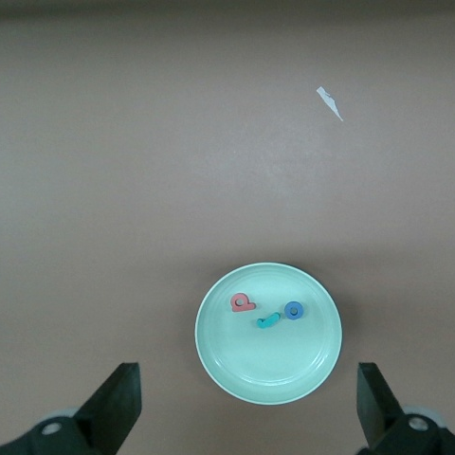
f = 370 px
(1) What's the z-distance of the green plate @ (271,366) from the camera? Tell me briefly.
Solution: Looks like 20 inches.
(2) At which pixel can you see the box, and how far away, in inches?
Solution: I don't see the box anywhere in the frame.
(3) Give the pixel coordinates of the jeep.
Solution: I can't see the jeep here.
